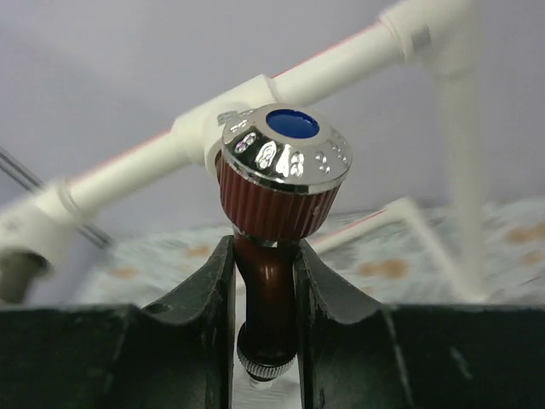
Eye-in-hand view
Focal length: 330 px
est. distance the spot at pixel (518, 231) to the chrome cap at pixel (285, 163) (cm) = 51.4
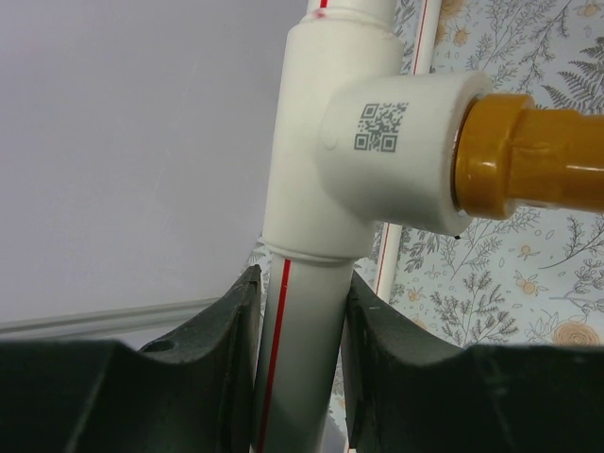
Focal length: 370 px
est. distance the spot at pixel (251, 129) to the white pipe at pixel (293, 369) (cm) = 50.8
